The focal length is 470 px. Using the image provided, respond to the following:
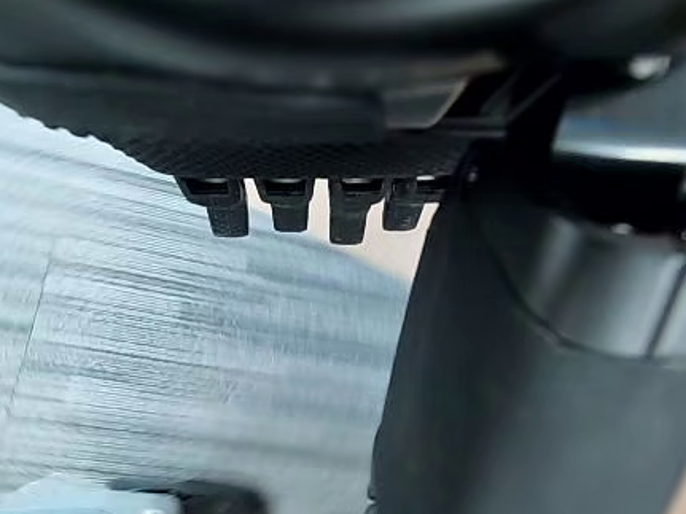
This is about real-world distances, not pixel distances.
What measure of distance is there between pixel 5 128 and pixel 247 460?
493 mm

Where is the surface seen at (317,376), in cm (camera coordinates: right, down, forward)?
(-3.3, 15.5, 60.5)

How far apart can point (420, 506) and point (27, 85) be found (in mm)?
66

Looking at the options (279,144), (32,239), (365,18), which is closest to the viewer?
(365,18)

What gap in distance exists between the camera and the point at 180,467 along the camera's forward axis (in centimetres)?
51.8

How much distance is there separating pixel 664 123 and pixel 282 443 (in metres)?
0.578

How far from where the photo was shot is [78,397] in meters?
0.506

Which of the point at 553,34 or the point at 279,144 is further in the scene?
the point at 279,144

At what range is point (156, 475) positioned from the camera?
0.507 m

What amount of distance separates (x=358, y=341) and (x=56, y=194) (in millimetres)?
418

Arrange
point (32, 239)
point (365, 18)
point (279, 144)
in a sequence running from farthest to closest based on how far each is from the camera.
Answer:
point (32, 239)
point (279, 144)
point (365, 18)

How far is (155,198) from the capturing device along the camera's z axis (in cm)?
60.5

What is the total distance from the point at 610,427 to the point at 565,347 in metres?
0.010

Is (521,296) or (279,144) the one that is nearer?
(521,296)

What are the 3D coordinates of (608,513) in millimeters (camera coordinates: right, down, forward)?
(29, 28, 51)

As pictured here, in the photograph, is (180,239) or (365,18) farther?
(180,239)

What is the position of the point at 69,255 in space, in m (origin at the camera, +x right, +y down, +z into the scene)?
(-0.323, -0.002, 0.549)

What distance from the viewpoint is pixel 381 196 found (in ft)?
0.363

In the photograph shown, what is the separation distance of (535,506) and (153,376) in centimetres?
55.8

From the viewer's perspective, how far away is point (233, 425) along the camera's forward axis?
1.808 feet

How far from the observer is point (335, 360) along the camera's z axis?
0.620 metres

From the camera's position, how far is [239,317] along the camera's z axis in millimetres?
594

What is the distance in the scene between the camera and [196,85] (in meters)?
0.050
